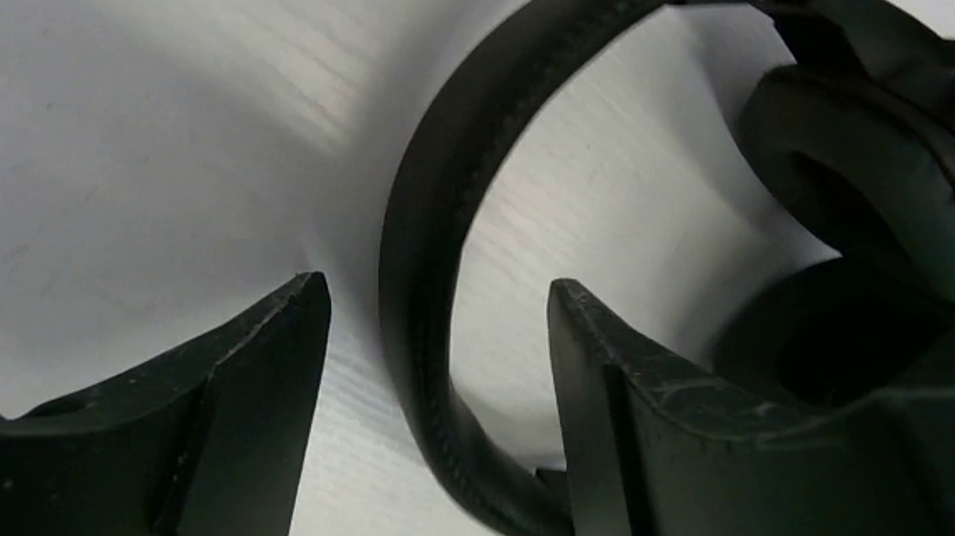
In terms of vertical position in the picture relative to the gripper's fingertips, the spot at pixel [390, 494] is further down.
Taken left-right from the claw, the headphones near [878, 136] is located 10.3 centimeters right.
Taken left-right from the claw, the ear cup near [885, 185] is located 10.6 centimeters right.
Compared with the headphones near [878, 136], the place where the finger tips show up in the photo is lower.
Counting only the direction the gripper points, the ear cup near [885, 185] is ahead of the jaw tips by 2.4 centimeters.
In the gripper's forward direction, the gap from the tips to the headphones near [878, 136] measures 3.1 centimeters.
